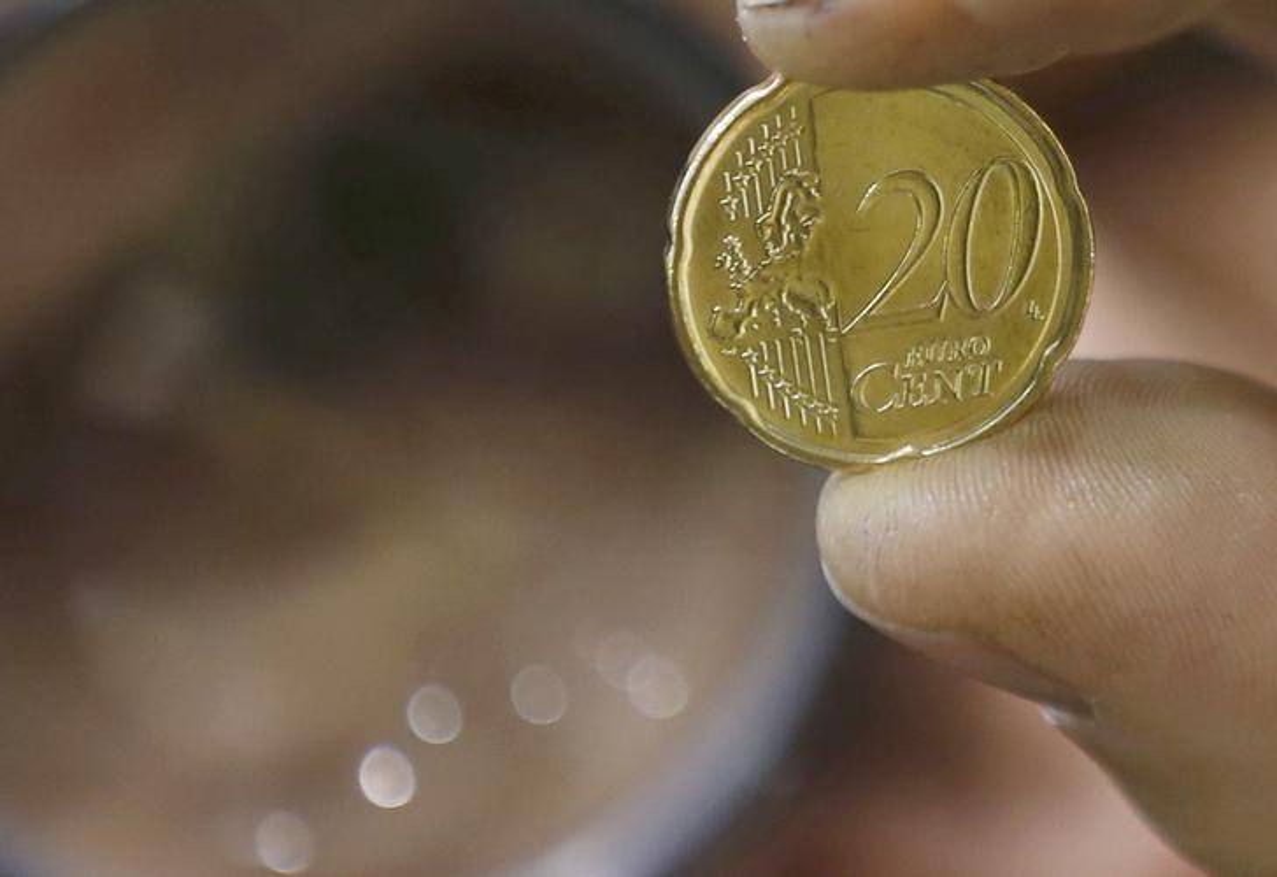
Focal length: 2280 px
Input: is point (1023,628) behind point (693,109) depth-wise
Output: No.
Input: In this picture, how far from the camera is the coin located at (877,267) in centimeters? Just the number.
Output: 12.0
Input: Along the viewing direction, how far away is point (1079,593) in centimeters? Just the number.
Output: 12.2
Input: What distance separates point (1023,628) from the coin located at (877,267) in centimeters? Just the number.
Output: 2.1
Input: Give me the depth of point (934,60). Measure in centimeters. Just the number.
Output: 11.1
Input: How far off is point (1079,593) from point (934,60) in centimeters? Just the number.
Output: 3.0
